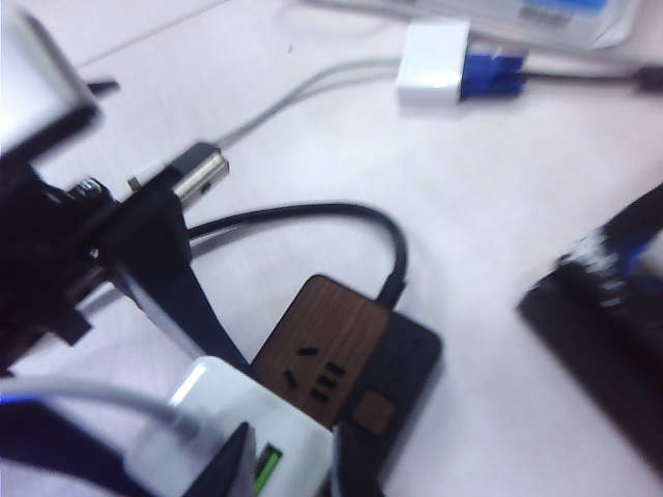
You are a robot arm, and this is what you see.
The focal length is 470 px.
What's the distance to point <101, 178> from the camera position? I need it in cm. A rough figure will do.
33 cm.
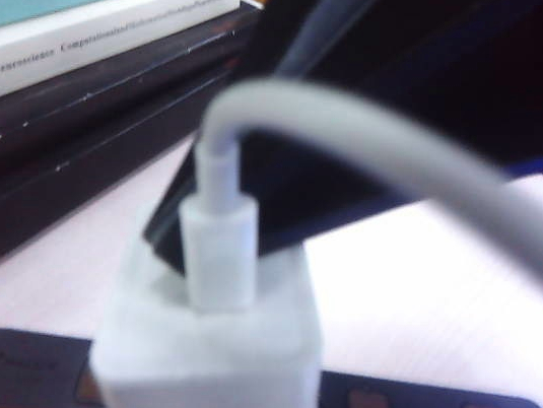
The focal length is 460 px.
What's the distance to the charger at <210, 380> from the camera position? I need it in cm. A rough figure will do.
7 cm.
